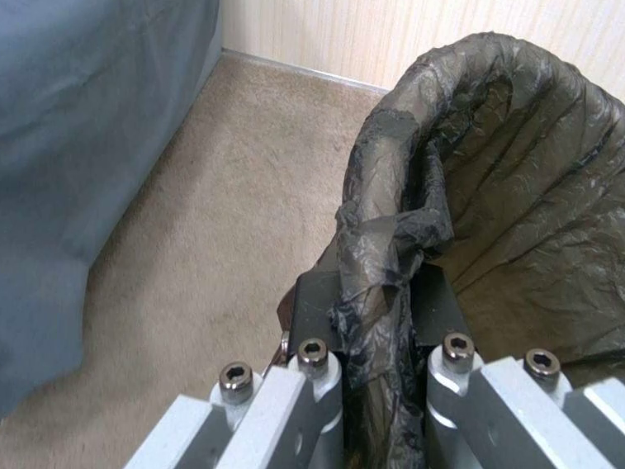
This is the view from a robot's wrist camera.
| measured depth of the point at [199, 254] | 60.6 centimetres |
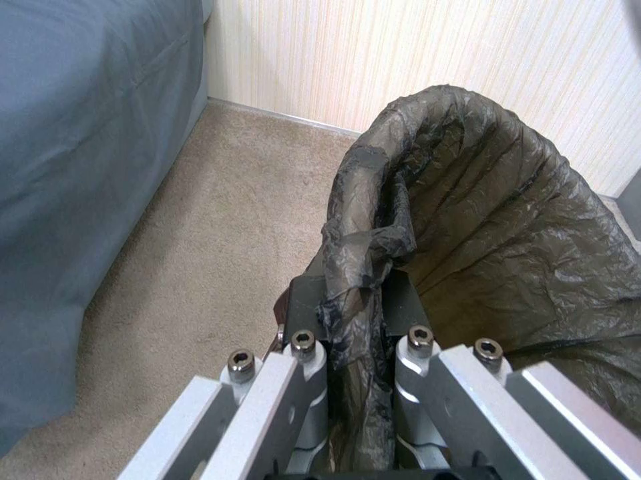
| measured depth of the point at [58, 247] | 32.2 centimetres |
